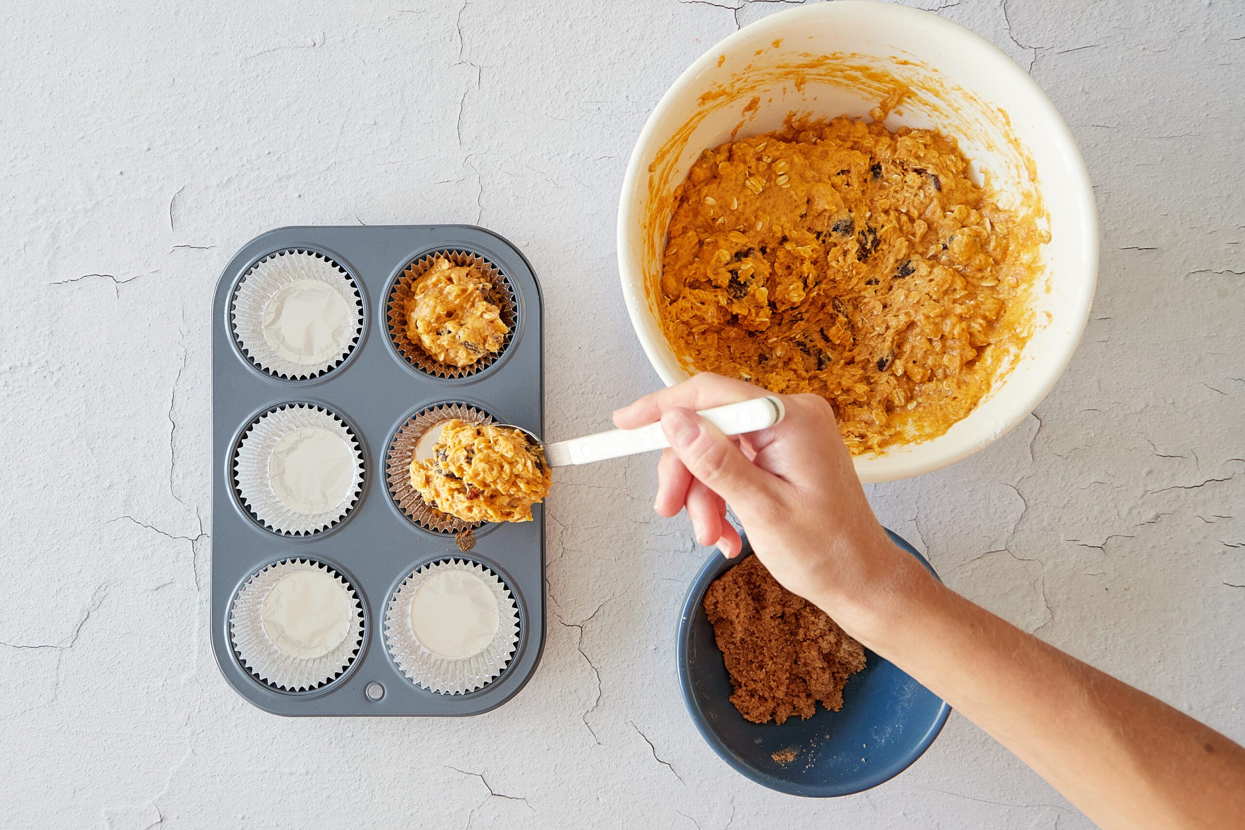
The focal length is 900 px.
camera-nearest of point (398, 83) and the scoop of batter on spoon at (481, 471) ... the scoop of batter on spoon at (481, 471)
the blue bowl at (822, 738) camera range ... 19.2 in
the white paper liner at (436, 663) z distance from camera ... 19.2 in
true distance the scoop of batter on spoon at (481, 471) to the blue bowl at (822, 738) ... 9.3 in
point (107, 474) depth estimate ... 20.6 in
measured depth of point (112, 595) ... 20.7 in
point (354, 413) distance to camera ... 19.1 in
